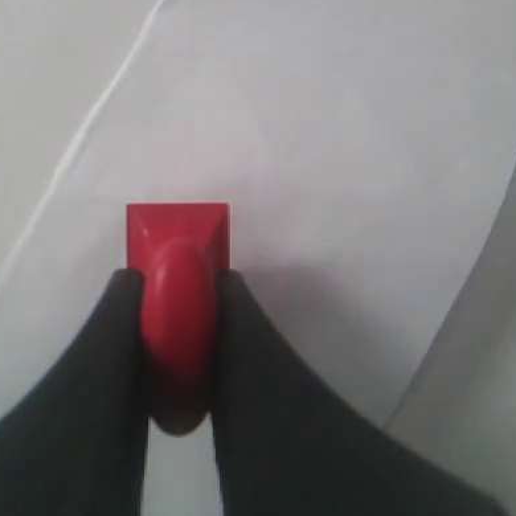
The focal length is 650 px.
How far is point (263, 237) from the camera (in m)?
0.157
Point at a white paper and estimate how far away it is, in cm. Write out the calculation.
Pixel: (271, 93)
Endpoints: (70, 148), (427, 347)
Size in the image = sqrt((427 - 70)**2 + (347 - 148)**2) = 409 px
True size ~ 9.8 cm
Distance from the camera = focal length * true size / size in the image = 650 * 9.8 / 409 = 15.6 cm
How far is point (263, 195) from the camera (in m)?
0.157
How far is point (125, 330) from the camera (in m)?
0.099
